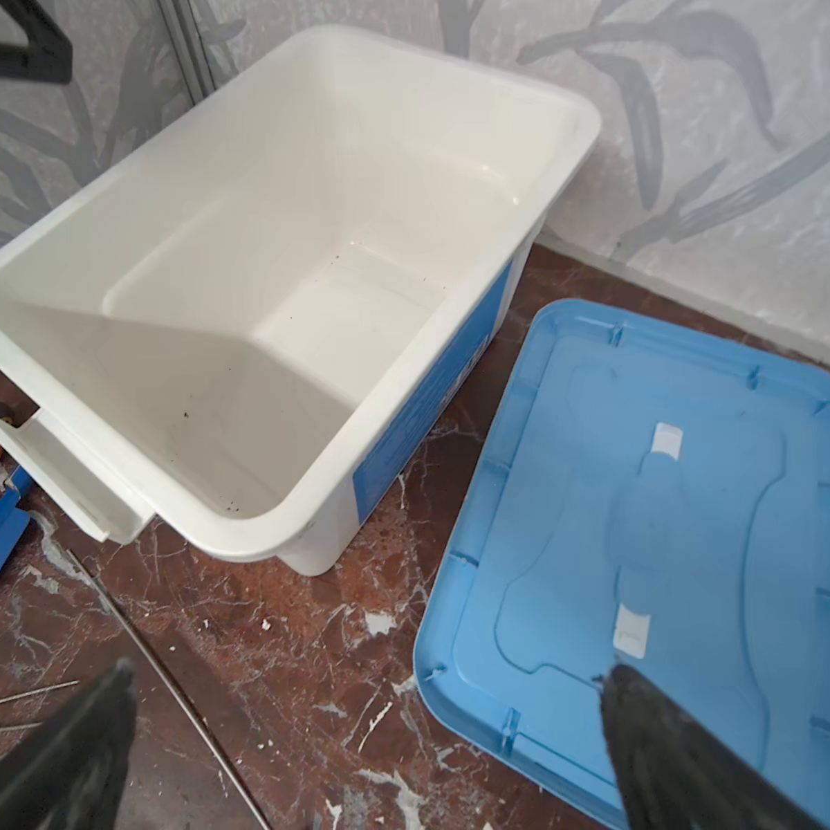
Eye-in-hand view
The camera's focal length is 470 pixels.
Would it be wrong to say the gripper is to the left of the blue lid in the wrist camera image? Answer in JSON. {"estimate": "no"}
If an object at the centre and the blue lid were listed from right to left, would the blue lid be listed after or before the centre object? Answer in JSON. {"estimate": "before"}
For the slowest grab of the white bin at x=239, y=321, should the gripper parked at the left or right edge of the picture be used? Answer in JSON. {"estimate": "right"}
